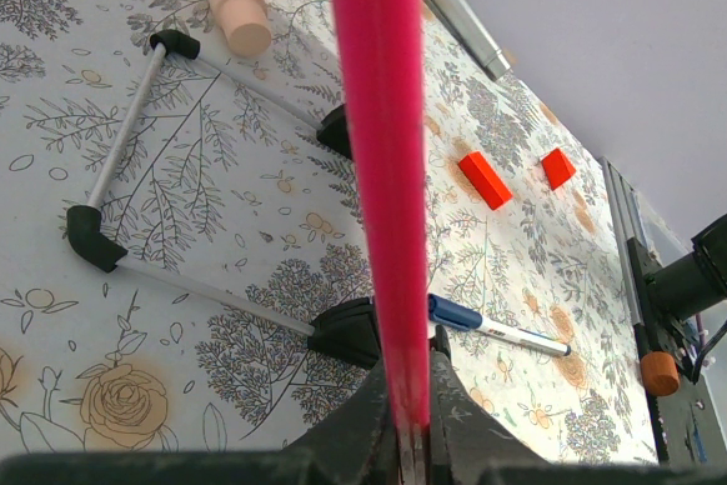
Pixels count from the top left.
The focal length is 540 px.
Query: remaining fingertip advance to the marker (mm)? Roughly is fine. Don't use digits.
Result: One hundred eleven millimetres
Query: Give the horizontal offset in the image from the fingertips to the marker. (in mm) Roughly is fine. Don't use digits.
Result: Nineteen millimetres right
